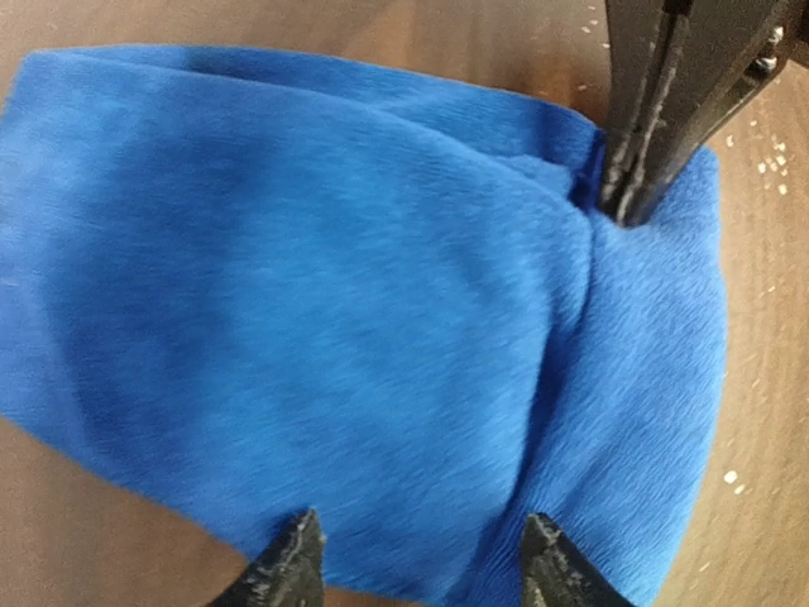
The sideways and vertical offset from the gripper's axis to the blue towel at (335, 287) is 20mm left and 52mm up.
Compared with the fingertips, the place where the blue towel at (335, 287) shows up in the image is higher.
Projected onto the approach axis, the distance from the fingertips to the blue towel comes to 29mm.
